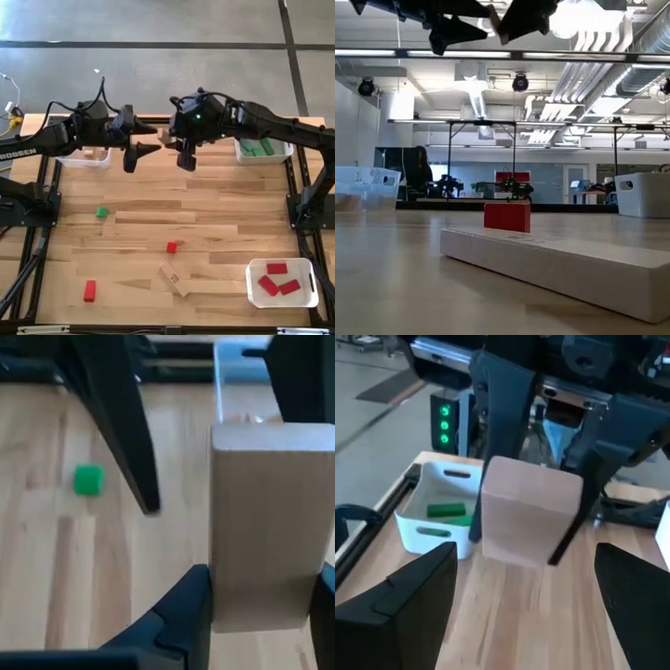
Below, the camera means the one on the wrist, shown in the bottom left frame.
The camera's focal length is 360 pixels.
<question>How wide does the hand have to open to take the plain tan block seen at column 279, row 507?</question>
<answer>29 mm</answer>
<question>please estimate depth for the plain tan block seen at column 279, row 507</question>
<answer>80 mm</answer>
